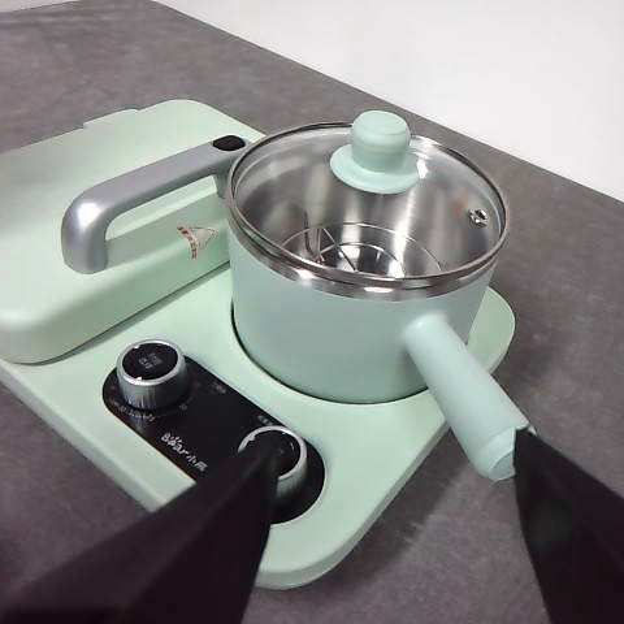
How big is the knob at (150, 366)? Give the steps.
True size ≈ 3.8 cm
Edge pixels: (144, 341), (160, 407)
Size in pixels = sqrt((160 - 144)^2 + (407 - 341)^2) = 68 px
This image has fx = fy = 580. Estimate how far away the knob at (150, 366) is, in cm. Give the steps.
Depth = focal length * true size / size in pixels = 580 * 3.8 / 68 = 32.4 cm
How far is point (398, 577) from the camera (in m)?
0.321
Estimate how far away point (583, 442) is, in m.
0.409
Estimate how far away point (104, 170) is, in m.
0.405
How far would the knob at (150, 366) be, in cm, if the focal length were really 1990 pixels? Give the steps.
Depth = focal length * true size / size in pixels = 1990 * 3.8 / 68 = 111.2 cm
